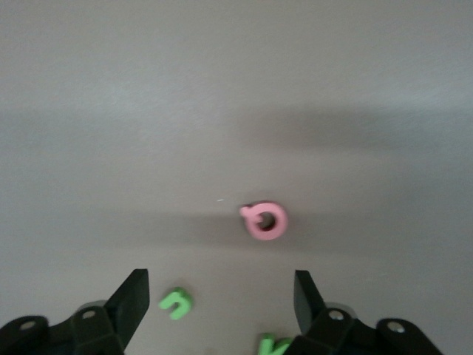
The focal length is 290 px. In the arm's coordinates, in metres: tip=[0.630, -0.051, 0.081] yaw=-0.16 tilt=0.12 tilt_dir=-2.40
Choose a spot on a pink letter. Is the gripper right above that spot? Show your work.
Pink letter: at (264, 221)
Spot straight below the gripper: (234, 234)
Gap right in the picture ≈ 0.027 m
Gap up in the picture ≈ 0.011 m
Picture right, in the arm's axes = (cos(yaw), sin(yaw)) = (cos(-0.16), sin(-0.16)) = (0.987, -0.159)
Picture up, in the arm's axes = (-sin(yaw), cos(yaw)) = (0.159, 0.987)
Move = gap right · picture right + gap up · picture up = 0.027 · (0.987, -0.159) + 0.011 · (0.159, 0.987) = (0.028, 0.007) m
New position = tip + move = (0.630, -0.051) + (0.028, 0.007) = (0.658, -0.044) m
Distance to move = √(0.028² + 0.007²) = 0.029 m
Lined up (within 0.02 m)? 0.029 ≥ 0.02, so no
